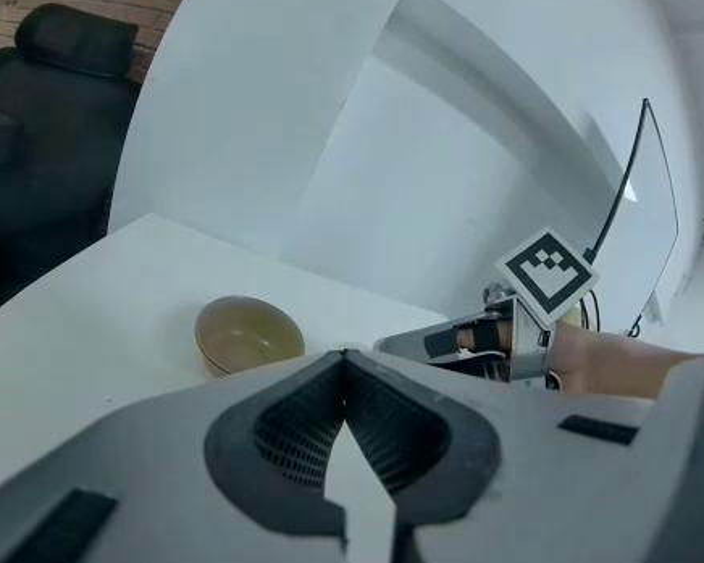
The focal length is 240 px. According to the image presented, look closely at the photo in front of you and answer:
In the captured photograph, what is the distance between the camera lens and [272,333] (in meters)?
0.291

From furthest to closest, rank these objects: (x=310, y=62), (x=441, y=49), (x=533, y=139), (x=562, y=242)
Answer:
(x=533, y=139) > (x=441, y=49) > (x=310, y=62) > (x=562, y=242)

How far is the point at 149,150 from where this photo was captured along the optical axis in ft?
1.144

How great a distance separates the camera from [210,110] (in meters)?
0.341

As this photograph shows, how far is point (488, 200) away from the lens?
2.403 feet

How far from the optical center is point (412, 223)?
719 mm

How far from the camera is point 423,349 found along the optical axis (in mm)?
204

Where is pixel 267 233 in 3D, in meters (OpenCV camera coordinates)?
(-0.177, -0.098, 0.480)

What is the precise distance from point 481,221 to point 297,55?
2.408 feet

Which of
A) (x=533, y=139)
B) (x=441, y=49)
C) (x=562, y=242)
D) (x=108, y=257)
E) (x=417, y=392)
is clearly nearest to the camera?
(x=417, y=392)

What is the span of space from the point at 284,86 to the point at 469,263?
31.08 inches

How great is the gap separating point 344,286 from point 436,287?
0.425 meters

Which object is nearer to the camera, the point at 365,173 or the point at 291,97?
the point at 291,97

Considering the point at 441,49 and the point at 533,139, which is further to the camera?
the point at 533,139

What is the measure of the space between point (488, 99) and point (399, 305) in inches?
26.82

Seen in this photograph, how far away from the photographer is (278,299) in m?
0.405

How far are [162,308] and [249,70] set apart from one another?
1.419ft

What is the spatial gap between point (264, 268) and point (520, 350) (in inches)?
16.87

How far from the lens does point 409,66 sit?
49.4 centimetres

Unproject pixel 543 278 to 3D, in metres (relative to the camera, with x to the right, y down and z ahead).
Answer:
(0.143, 0.003, 0.160)

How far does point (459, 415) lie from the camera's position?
0.219 ft

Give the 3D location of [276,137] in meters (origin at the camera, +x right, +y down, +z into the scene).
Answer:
(-0.141, -0.268, 0.393)

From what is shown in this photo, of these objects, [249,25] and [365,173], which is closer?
[249,25]
